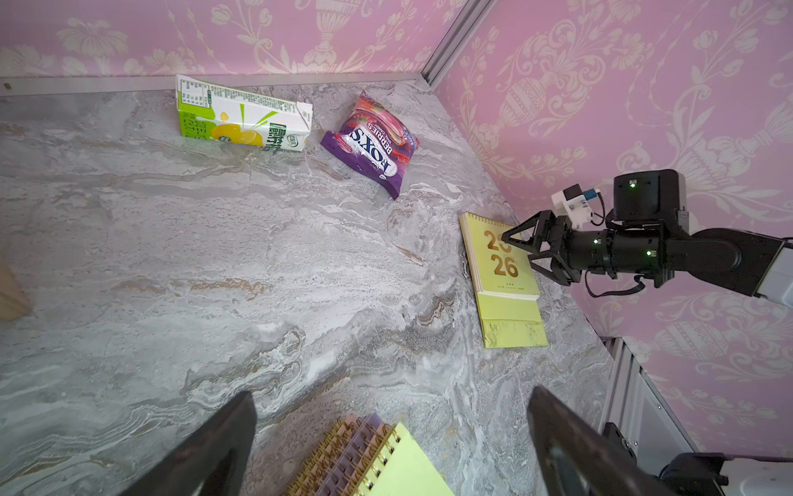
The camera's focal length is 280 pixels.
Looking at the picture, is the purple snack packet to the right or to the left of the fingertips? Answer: left
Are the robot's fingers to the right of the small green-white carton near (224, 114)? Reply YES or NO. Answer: YES
